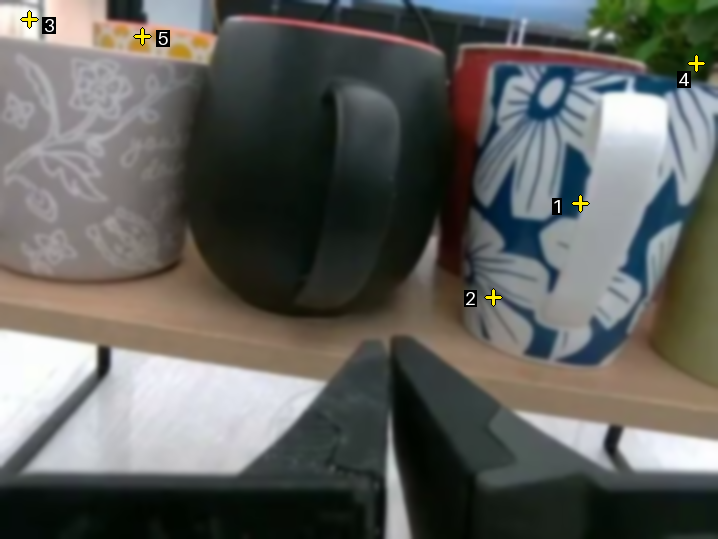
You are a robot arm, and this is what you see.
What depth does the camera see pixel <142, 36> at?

~0.265 m

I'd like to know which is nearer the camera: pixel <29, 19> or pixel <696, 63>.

pixel <696, 63>

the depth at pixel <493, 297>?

~0.212 m

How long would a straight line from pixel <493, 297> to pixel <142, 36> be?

~0.210 m

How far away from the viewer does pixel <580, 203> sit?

~0.178 m

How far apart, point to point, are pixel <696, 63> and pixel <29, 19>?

~4.756 m

